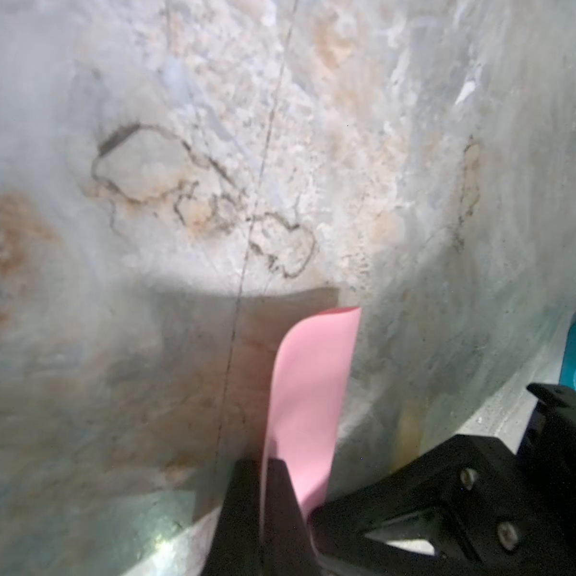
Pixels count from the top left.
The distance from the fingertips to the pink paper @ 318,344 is 4.0 cm.
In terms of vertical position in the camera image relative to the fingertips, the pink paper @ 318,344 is further up.
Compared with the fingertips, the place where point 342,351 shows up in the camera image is higher.
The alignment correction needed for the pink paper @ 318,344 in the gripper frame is 1.8 cm to the right and 3.0 cm up.
